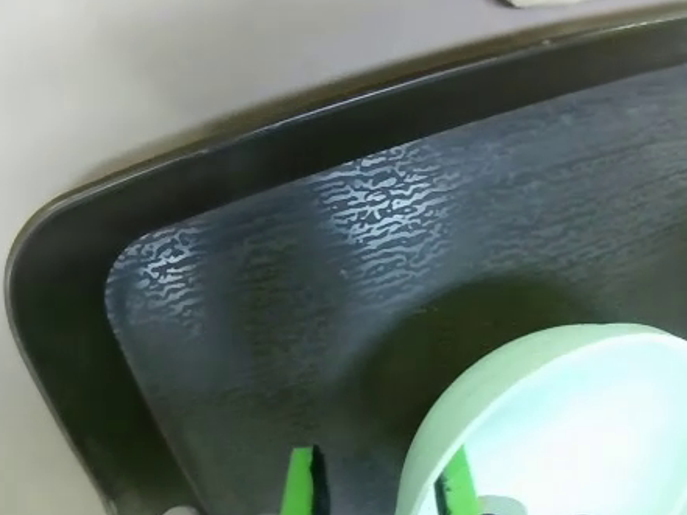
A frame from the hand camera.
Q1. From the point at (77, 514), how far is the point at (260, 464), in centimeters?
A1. 6.6 centimeters

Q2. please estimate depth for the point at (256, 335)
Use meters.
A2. 0.155 meters

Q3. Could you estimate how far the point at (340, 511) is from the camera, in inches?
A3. 6.9 inches

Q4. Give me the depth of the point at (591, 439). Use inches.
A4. 6.4 inches

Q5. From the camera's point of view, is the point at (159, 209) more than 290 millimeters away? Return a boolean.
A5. False

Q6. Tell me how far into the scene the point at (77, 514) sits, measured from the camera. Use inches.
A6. 6.2 inches

